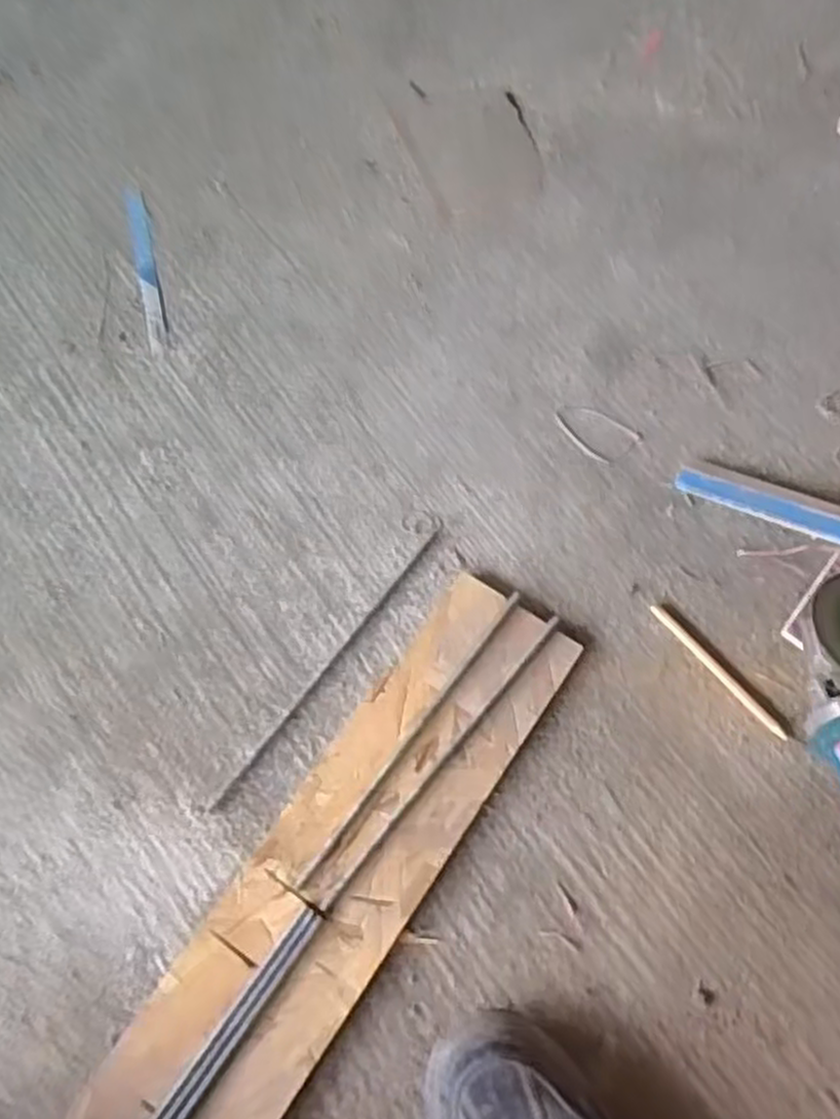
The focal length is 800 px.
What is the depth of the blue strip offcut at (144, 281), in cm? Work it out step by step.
Opposite edges: (133, 189), (158, 354)
Actual size ~ 15.5 cm
Apparent size = sqrt((158 - 133)**2 + (354 - 189)**2) = 167 px
Depth = focal length * actual size / apparent size = 800 * 15.5 / 167 = 74.3 cm
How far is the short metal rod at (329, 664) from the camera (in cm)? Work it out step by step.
Opposite edges: (440, 523), (212, 814)
Actual size ~ 27.7 cm
Apparent size = sqrt((440 - 212)**2 + (814 - 523)**2) = 370 px
Depth = focal length * actual size / apparent size = 800 * 27.7 / 370 = 59.9 cm
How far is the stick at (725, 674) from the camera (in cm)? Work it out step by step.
Opposite edges: (654, 605), (787, 741)
Actual size ~ 14.1 cm
Apparent size = sqrt((787 - 654)**2 + (741 - 605)**2) = 190 px
Depth = focal length * actual size / apparent size = 800 * 14.1 / 190 = 59.4 cm
